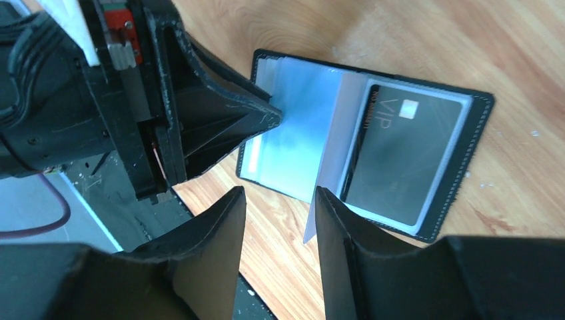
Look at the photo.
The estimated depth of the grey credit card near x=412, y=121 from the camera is 17.8 cm.
